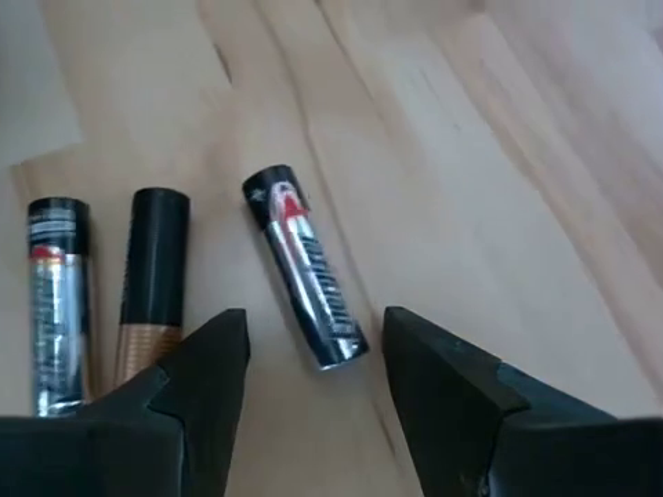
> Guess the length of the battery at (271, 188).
The maximum extent of the battery at (271, 188) is roughly 0.049 meters.
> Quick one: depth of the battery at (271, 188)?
Measured from the camera, the battery at (271, 188) is 0.108 meters away.
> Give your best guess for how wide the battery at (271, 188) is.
To grasp the battery at (271, 188), the gripper must open about 0.011 meters.
